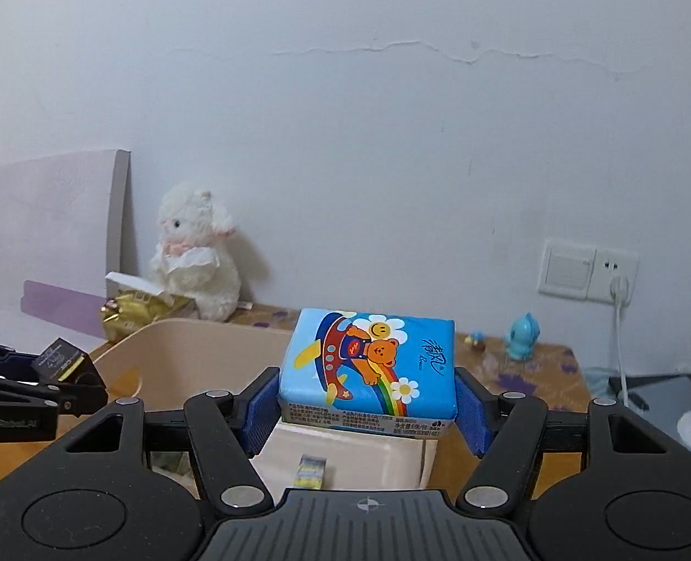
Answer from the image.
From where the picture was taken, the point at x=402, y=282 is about 0.68 m away.
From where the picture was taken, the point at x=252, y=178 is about 0.69 m away.
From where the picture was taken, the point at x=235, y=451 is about 0.07 m away.
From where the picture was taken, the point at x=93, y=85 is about 0.71 m away.
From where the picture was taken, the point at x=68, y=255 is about 0.75 m away.
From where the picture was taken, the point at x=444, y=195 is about 0.62 m away.
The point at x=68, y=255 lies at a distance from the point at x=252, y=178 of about 0.47 m.
